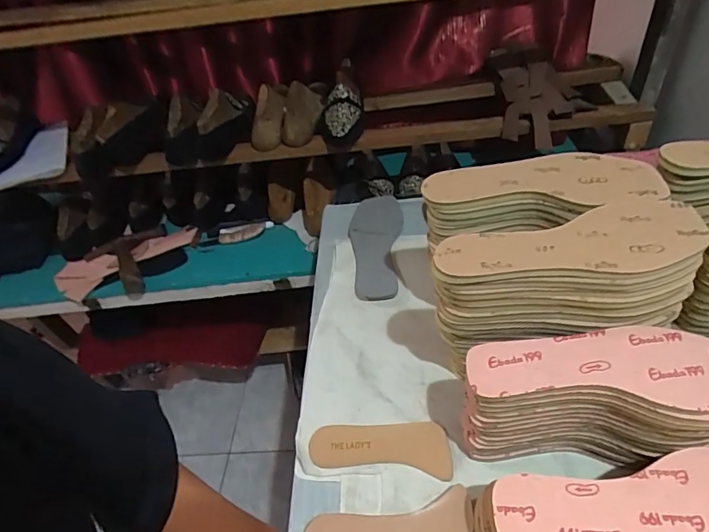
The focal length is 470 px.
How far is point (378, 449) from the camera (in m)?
0.522
